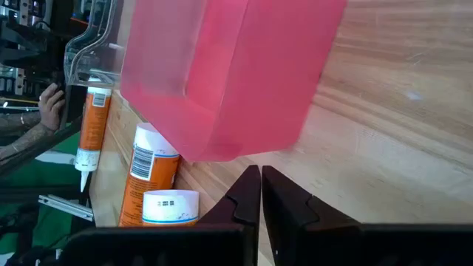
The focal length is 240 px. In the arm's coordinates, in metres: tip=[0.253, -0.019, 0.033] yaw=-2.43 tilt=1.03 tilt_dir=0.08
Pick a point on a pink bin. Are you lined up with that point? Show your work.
Pink bin: pixel (225, 58)
Where the gripper would land if lowered vertically: (317, 172)
Error right in the image ≈ -0.091 m
Error up in the image ≈ 0.105 m
Image right, in the arm's axes = (cos(yaw), sin(yaw)) = (cos(-2.43), sin(-2.43)) = (-0.757, -0.653)
Image up, in the arm's axes = (-sin(yaw), cos(yaw)) = (0.653, -0.757)
Move = error right × image right + error up × image up = -0.091 × (-0.757, -0.653) + 0.105 × (0.653, -0.757) = (0.137, -0.020) m
New position = tip + move = (0.253, -0.019) + (0.137, -0.020) = (0.390, -0.039) m
Length of the move = √(0.137² + (-0.020)²) = 0.138 m
Lined up (within 0.02 m)? 0.138 ≥ 0.02, so no
